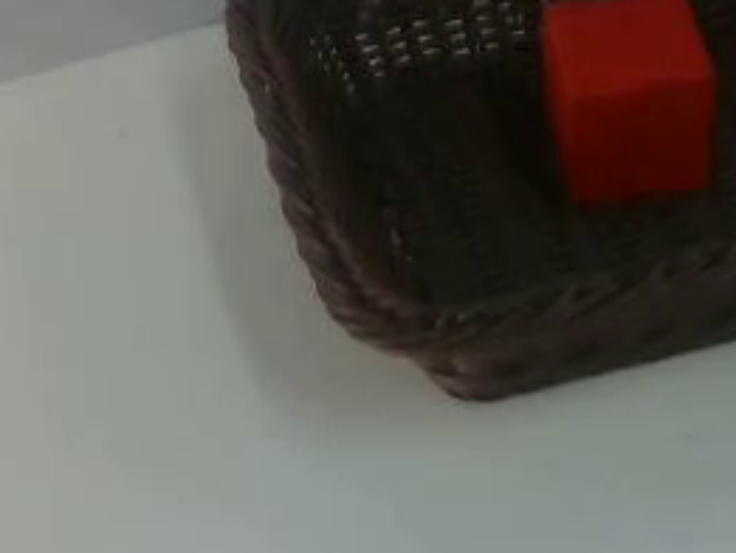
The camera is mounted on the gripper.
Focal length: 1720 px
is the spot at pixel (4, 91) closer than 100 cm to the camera Yes.
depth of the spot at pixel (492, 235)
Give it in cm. Approx. 59.5 cm.
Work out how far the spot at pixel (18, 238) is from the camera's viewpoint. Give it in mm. Approx. 636 mm.
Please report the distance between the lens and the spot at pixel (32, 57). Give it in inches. Approx. 26.9 in.
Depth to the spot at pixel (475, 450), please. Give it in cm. Approx. 55.7 cm.
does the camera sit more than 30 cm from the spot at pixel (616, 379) Yes.
